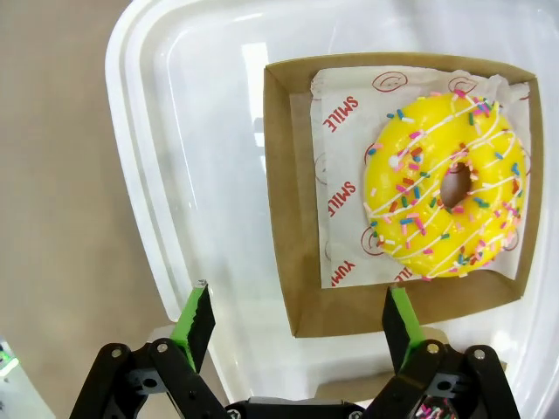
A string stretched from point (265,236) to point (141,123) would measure 8.7 cm.
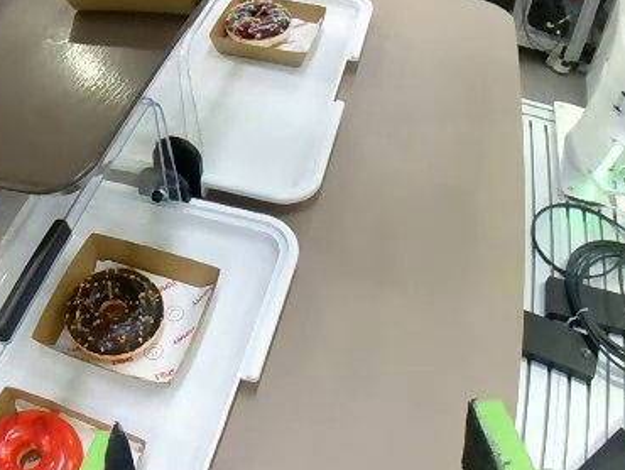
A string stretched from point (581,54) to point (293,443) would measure 241.8 cm.
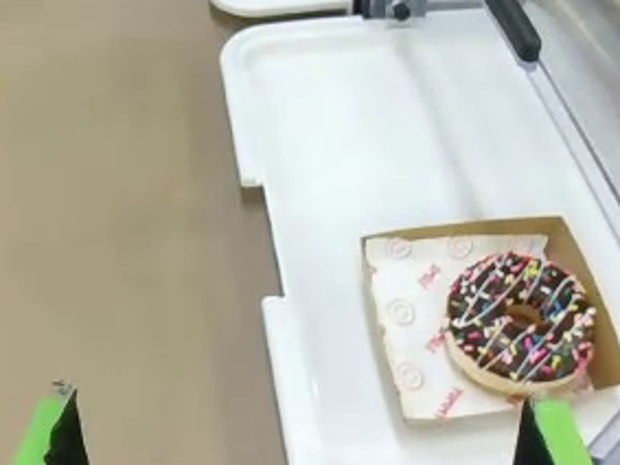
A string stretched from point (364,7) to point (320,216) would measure 21.6 cm.
